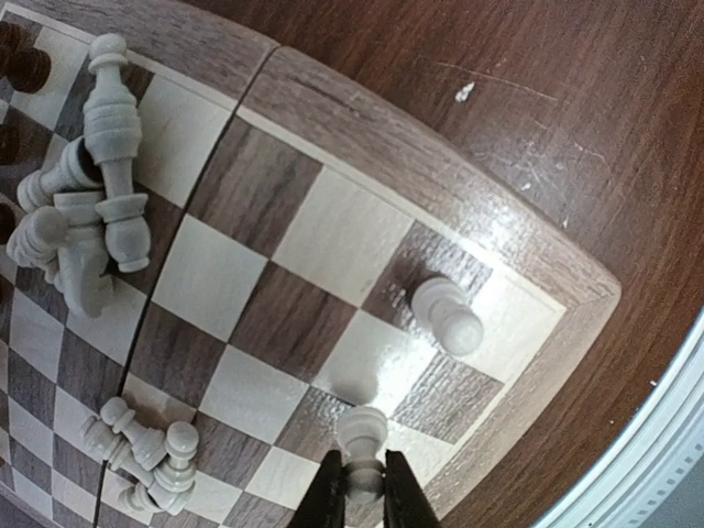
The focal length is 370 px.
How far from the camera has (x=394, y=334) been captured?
0.366 ft

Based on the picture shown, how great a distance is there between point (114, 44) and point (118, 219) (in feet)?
0.165

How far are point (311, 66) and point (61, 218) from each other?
79 mm

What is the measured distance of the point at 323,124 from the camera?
9.4 cm

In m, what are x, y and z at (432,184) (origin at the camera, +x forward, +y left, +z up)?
(0.100, -0.020, 0.025)

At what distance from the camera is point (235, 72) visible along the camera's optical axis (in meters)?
0.087

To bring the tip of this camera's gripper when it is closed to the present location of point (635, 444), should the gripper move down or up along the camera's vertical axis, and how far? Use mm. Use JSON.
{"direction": "down", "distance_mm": 52}

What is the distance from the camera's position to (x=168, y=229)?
0.321 feet

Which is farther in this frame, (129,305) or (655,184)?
(655,184)

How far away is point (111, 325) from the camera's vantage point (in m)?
0.104

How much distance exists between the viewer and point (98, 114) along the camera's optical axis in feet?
0.242

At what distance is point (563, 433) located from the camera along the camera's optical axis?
16.1 centimetres

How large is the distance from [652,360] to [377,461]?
16.6 cm

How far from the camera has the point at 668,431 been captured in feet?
0.562

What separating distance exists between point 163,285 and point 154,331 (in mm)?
17

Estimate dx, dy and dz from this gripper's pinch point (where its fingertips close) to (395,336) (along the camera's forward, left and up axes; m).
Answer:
(0.019, -0.009, 0.035)

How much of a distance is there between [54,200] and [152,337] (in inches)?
2.09

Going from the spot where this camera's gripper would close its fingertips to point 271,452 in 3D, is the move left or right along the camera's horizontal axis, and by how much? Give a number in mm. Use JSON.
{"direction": "left", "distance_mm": 34}

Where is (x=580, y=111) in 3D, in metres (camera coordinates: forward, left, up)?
(0.119, -0.086, 0.065)

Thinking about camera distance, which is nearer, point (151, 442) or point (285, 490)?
point (151, 442)

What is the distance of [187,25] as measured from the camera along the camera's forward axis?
8.2cm

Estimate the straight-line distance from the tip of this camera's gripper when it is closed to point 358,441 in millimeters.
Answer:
8

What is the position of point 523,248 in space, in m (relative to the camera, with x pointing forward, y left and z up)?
(0.107, -0.049, 0.008)

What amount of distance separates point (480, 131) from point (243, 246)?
3.50 inches
